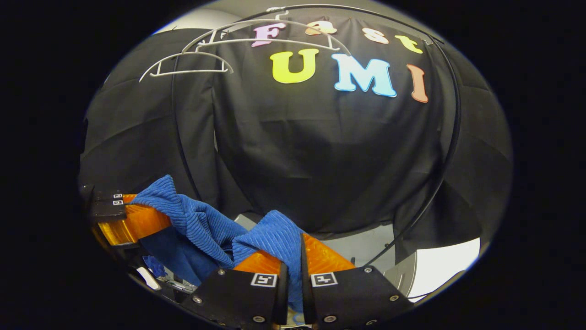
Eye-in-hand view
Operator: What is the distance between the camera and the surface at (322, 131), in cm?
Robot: 72.1 centimetres
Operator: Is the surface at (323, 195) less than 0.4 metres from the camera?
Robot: nope
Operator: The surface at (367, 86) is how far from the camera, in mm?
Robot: 576 millimetres
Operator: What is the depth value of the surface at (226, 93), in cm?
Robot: 77.4 centimetres
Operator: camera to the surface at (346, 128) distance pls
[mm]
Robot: 689 millimetres
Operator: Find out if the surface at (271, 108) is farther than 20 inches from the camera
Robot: yep
